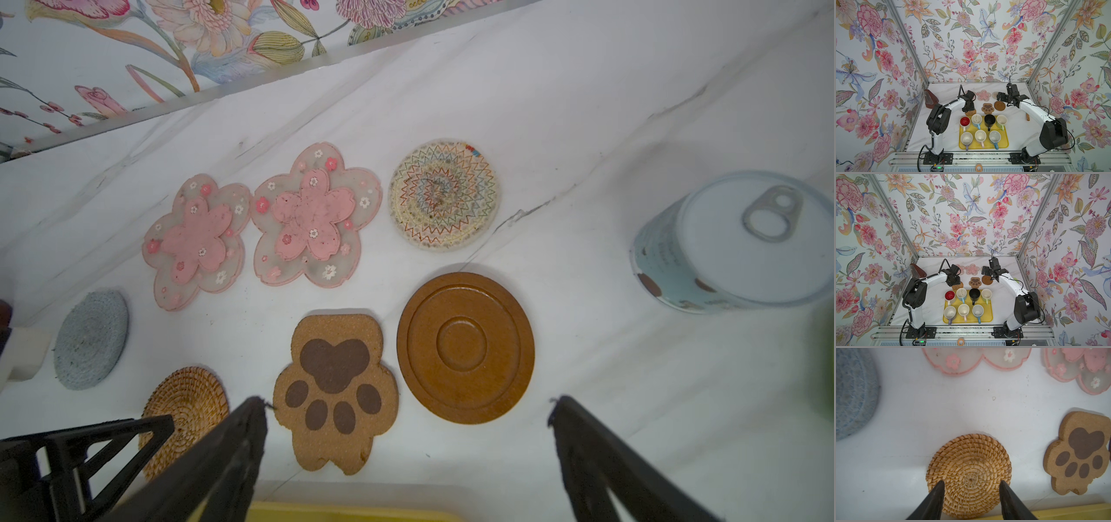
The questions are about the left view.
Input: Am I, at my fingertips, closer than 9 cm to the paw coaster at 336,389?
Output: no
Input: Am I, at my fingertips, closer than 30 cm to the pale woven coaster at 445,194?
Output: yes
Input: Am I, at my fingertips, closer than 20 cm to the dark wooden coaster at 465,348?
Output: yes
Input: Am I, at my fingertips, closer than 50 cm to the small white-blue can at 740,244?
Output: yes
